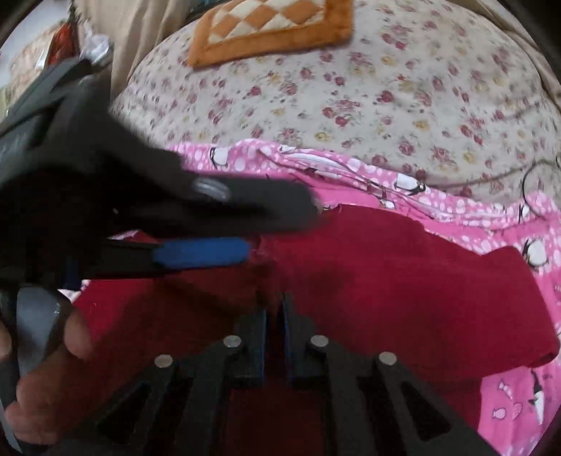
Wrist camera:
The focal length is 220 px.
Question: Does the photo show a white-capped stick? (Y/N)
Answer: N

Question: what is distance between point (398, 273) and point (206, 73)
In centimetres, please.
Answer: 56.3 centimetres

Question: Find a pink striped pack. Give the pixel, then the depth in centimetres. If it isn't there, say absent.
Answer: absent

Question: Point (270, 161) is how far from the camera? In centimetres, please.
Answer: 35.3 centimetres

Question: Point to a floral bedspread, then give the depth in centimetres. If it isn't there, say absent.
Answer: (388, 95), 30.5 centimetres

